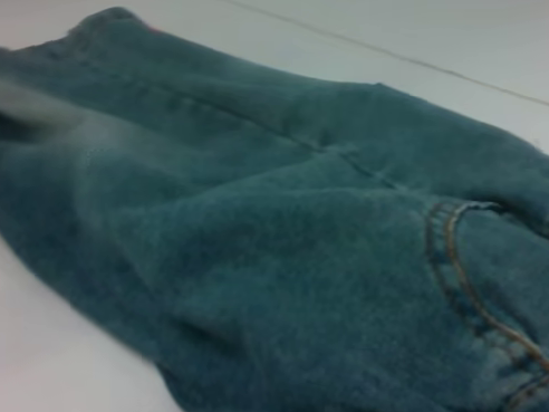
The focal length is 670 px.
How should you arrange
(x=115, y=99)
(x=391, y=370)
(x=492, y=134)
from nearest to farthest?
(x=391, y=370)
(x=492, y=134)
(x=115, y=99)

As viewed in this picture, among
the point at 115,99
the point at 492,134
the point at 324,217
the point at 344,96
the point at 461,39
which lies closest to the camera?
the point at 324,217

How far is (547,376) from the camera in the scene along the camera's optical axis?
0.21 m

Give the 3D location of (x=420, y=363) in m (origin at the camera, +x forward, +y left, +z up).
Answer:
(0.220, -0.047, -0.051)

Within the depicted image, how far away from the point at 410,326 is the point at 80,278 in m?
0.15

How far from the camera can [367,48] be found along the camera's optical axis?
53.7cm

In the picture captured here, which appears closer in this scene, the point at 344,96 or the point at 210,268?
the point at 210,268

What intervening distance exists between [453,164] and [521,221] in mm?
56

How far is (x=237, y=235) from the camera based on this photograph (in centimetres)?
26.4

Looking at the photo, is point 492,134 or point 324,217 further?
point 492,134

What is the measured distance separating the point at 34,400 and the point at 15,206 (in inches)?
4.62

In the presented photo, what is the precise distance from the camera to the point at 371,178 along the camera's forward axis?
0.34m

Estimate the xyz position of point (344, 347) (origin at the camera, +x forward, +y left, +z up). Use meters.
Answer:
(0.230, -0.024, -0.048)

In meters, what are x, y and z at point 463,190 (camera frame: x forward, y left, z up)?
(0.302, -0.085, 0.007)

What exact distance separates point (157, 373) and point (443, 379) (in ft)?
0.35

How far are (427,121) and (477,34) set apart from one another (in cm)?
25.2

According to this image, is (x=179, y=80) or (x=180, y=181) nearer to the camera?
(x=180, y=181)

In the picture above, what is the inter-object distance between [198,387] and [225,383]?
0.01 meters

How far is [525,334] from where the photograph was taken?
0.22 metres

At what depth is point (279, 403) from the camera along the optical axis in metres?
0.23

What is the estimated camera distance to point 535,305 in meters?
0.23

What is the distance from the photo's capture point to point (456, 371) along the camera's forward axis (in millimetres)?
216

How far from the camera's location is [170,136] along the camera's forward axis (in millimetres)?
397
